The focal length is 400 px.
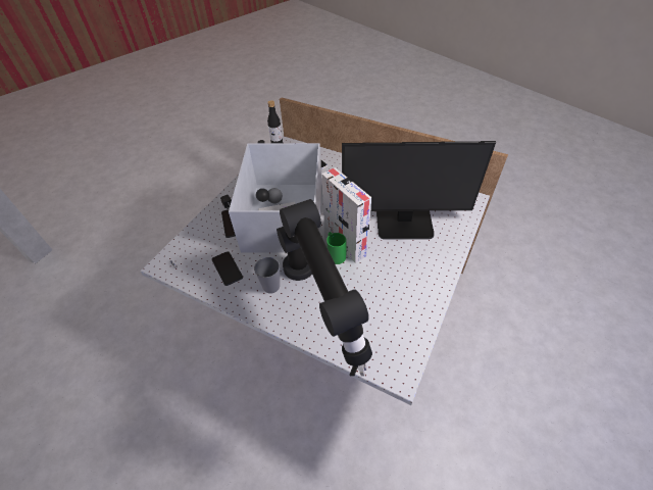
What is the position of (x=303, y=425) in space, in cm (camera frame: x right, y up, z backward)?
(-9.9, -78.0, -172.3)

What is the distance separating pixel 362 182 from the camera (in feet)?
4.760

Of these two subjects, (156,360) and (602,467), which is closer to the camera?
(602,467)

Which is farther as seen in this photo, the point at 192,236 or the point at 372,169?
the point at 192,236

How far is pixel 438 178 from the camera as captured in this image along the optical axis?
142.9 cm

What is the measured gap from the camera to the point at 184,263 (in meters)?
1.517

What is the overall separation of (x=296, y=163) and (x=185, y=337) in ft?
3.453

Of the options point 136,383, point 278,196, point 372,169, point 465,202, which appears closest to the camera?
point 372,169

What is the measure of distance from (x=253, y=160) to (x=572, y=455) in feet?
5.873

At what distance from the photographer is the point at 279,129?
6.277 feet

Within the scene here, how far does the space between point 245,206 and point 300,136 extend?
2.190 ft

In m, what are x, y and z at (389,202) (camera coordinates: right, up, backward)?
(0.240, 0.162, -1.525)

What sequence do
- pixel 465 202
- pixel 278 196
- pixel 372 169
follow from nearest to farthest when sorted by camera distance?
pixel 372 169 < pixel 465 202 < pixel 278 196

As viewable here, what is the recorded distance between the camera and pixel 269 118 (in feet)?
6.145

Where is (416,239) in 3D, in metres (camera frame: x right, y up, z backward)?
(0.354, 0.022, -1.560)

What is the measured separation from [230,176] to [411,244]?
172.2cm

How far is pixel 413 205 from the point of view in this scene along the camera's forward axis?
5.033 feet

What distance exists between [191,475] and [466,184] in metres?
1.572

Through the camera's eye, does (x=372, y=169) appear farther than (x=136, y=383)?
No

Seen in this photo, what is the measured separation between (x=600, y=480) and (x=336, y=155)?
173.8 cm

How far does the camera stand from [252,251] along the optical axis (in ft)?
5.053

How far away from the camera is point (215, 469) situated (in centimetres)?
162.2

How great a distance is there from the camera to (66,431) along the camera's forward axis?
1.736 meters
